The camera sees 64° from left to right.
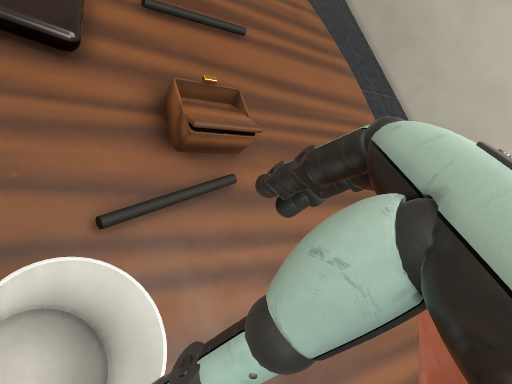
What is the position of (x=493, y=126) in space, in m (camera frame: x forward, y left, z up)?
(2.281, -1.327, 0.366)

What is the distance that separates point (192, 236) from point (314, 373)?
18.0cm

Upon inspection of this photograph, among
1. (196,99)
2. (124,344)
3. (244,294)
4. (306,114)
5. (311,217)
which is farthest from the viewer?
(306,114)

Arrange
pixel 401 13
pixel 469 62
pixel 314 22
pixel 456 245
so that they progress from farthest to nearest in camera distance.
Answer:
1. pixel 401 13
2. pixel 469 62
3. pixel 314 22
4. pixel 456 245

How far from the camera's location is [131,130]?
0.41 metres

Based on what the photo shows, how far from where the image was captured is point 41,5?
38.2cm

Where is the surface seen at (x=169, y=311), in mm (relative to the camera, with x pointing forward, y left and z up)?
(344, 73, -101)

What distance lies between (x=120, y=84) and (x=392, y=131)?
15.10 inches

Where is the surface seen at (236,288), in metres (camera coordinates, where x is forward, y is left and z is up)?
(0.394, 0.019, -0.093)

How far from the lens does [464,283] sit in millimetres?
61

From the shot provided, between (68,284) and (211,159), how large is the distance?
233mm

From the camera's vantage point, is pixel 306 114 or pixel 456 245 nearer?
pixel 456 245

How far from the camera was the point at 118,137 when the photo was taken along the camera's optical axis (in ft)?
1.30

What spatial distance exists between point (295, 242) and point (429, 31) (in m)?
2.55

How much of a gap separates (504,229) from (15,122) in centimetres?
37.6

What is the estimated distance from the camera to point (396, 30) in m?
2.72

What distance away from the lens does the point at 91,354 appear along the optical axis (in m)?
0.29

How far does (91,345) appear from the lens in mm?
289

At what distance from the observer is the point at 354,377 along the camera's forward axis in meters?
0.43

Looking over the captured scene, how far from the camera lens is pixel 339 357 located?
0.43 meters

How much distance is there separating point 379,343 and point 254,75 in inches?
15.22

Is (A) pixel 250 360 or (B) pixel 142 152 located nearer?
(A) pixel 250 360

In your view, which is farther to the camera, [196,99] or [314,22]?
[314,22]
